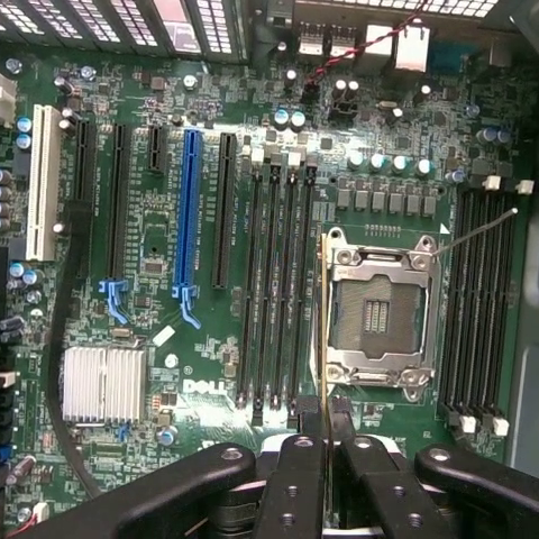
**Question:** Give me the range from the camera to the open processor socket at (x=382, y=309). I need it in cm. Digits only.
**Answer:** 26.8

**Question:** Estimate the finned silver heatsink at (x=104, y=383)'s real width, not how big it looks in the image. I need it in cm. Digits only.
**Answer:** 4.6

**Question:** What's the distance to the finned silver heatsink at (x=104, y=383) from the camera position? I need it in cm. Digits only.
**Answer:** 25.7

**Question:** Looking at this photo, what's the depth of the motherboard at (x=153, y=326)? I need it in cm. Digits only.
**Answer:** 26.4

